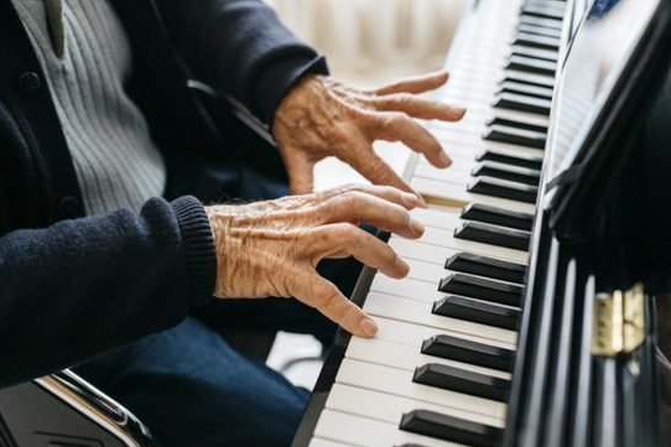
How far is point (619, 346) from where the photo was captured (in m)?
0.72

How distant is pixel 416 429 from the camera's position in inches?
30.8

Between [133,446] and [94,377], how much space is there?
0.67 ft

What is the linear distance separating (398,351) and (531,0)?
917 mm

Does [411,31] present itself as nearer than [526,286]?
No

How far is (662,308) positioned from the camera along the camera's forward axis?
0.80 metres

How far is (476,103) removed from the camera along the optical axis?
50.8 inches

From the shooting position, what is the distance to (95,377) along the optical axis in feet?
3.60

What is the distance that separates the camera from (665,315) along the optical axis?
0.80m

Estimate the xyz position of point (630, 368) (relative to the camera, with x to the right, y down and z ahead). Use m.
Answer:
(0.27, 0.13, 0.71)

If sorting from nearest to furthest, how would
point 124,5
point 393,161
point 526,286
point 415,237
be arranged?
1. point 526,286
2. point 415,237
3. point 124,5
4. point 393,161

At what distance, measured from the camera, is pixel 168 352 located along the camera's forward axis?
111 cm

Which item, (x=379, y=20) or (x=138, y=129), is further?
(x=379, y=20)

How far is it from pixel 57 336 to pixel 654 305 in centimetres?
63

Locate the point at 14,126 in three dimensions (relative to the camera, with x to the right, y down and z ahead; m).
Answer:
(-0.41, -0.12, 1.00)

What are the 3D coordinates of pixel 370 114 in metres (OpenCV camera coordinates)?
(0.05, -0.16, 1.17)

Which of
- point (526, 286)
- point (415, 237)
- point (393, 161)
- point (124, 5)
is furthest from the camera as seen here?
point (393, 161)

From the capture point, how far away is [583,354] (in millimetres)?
704

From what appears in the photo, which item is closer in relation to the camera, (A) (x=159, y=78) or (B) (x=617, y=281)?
(B) (x=617, y=281)

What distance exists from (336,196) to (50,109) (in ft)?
1.32

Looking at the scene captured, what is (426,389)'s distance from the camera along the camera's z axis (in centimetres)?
83

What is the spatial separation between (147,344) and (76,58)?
1.38 ft

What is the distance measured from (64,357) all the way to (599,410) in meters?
0.55
